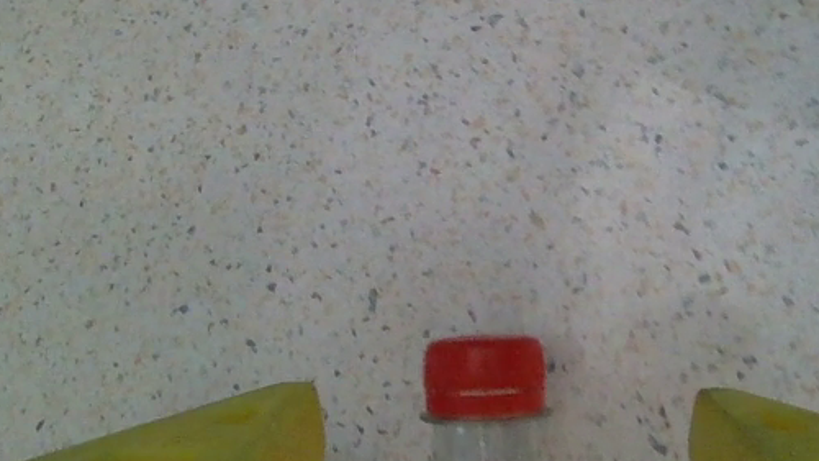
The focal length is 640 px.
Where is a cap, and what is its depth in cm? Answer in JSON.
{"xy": [482, 376], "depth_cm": 15.4}
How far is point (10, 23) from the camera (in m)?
0.28
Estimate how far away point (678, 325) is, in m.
0.18
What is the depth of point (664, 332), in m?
0.18
